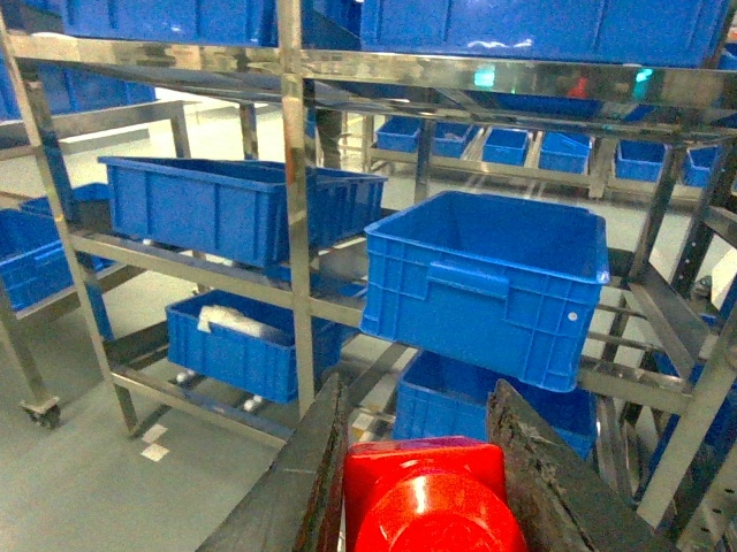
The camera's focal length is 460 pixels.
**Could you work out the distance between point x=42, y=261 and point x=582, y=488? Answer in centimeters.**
162.5

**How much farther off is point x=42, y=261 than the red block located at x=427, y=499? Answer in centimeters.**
127.3

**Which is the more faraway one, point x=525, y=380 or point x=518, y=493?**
point x=525, y=380

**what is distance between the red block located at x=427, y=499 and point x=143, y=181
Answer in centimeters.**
111.1

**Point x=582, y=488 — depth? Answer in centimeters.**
6.8

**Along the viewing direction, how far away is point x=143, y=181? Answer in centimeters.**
101.7

